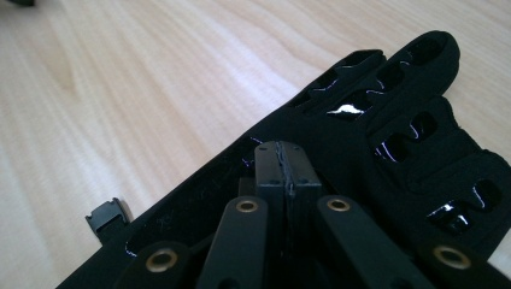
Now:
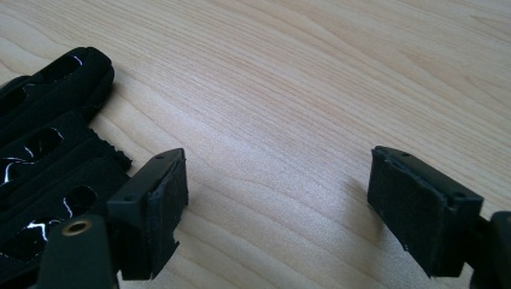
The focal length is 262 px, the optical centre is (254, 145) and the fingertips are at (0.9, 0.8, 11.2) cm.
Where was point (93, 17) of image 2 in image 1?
[361, 11]
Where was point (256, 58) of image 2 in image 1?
out of view
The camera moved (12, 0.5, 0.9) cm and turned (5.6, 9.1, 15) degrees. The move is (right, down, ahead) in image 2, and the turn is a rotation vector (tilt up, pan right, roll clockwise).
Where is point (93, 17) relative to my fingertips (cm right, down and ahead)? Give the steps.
Match in image 1: (361, 11)
Lens distortion: small
With the camera's turn undone = (361, 11) rotated by (-5.6, -9.1, -15) degrees = (281, 30)
Disparity in x = 281 - 93 = 188 px
Pixels from centre = 281 - 254 = 27 px
Depth = (focal length * move right - pixels from centre * move ahead) / disparity = (262 * 12 - 27 * 0.9) / 188 = (3144 - 24.3) / 188 = 3119.7 / 188 = 16.6 cm
Right of the camera = (x - centre x) * depth / focal length = (93 - 254) * 16.6 / 262 = -10.2 cm
Down from the camera = (y - centre y) * depth / focal length = (17 - 145) * 16.6 / 262 = -8.1 cm
From the fingertips = (right, down, depth) - fingertips = (-10.2, -8.1, 16.6) - (0.9, 0.8, 11.2) = (-11.1, -8.9, 5.4) cm
Between the fingers? no
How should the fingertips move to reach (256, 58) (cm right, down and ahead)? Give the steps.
Match in image 1: out of view, so can't triangulate
Depth by eye: about 14.7 cm
Right of the camera = (x - centre x) * depth / focal length = (256 - 254) * 14.7 / 262 = 0.1 cm
Down from the camera = (y - centre y) * depth / focal length = (58 - 145) * 14.7 / 262 = -4.9 cm
From the fingertips = (right, down, depth) - fingertips = (0.1, -4.9, 14.7) - (0.9, 0.8, 11.2) = (-0.8, -5.7, 3.5) cm
Between the fingers? no
